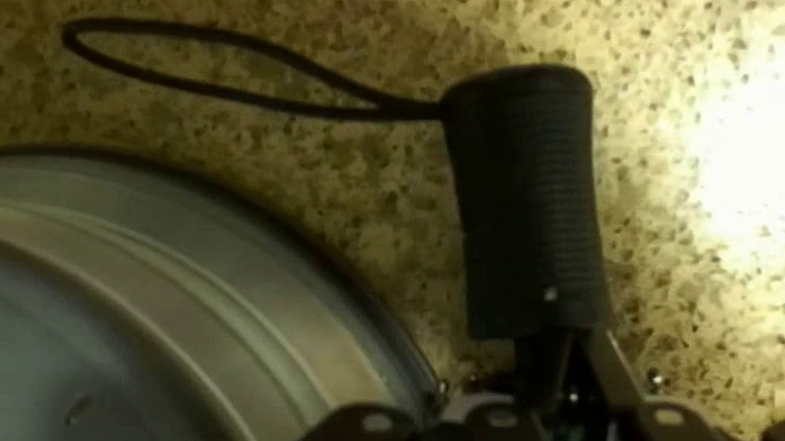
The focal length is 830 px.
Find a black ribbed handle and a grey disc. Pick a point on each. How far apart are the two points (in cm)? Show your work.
Black ribbed handle: pixel (517, 109), depth ≈ 17.2 cm
Grey disc: pixel (9, 372), depth ≈ 14.8 cm
Gap in the image plane ≈ 10.7 cm
Depth gap = 17.2 - 14.8 = 2.4 cm
Straight-line distance = √(gap in the image plane² + depth gap²) = √(10.7² + 2.4²) = 11.0 cm
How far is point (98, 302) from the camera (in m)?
0.156
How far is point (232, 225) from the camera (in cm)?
21.5
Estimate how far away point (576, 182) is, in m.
0.172
